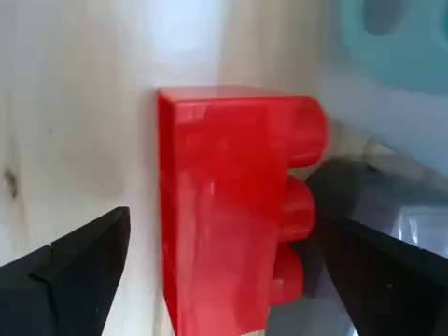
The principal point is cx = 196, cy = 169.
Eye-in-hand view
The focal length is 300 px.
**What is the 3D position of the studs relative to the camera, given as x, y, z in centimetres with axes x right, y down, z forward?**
[3.8, 1.9, 10.7]

